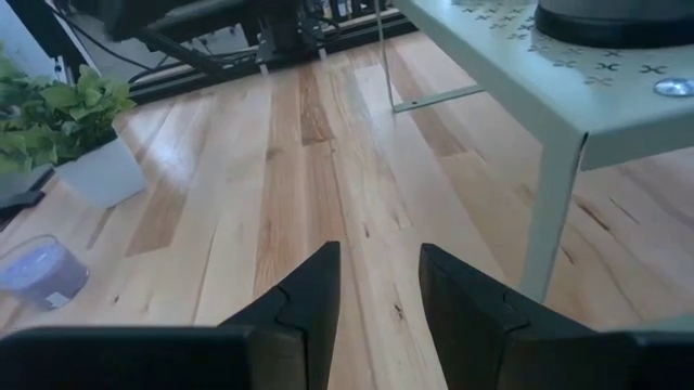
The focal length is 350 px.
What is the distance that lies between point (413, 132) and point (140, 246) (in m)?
0.301

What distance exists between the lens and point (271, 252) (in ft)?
0.971

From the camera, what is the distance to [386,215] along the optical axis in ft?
0.993

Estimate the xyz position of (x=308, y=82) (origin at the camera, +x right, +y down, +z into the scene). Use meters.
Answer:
(-0.061, -0.182, 0.560)

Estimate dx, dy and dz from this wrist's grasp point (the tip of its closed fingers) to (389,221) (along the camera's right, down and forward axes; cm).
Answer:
(2.5, 0.2, 18.6)

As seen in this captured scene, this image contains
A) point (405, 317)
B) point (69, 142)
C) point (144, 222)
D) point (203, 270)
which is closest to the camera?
point (405, 317)

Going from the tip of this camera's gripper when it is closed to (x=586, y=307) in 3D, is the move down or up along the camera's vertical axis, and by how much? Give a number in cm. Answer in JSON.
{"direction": "down", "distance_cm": 4.7}

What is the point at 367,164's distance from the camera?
0.362 metres

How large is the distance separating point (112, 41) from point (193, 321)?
0.218 m

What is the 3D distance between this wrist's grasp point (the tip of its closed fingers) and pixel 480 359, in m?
0.047

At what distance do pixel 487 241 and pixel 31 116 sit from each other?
403 millimetres

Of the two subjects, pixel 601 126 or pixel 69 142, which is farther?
pixel 69 142

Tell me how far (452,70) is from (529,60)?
39.0 cm

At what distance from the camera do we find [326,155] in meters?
0.390

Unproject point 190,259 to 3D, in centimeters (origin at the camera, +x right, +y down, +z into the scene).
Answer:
(-13.8, 5.5, 31.1)

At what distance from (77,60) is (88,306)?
498 mm

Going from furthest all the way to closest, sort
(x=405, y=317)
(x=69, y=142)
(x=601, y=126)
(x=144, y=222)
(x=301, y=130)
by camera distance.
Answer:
(x=301, y=130) → (x=144, y=222) → (x=69, y=142) → (x=405, y=317) → (x=601, y=126)

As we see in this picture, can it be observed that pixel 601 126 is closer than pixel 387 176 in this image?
Yes

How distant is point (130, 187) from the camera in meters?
0.404

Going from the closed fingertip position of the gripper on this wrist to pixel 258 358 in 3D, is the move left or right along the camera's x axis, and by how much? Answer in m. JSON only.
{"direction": "left", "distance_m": 0.020}

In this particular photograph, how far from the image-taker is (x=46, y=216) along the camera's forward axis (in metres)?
0.419

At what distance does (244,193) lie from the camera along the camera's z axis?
0.370 metres

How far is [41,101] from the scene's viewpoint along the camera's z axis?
314mm

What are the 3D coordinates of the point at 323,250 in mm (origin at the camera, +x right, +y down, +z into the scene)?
(-6, 15, 99)

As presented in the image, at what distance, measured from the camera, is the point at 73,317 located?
0.287 m

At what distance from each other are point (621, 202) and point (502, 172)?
0.088 m

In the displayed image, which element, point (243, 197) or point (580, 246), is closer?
point (580, 246)
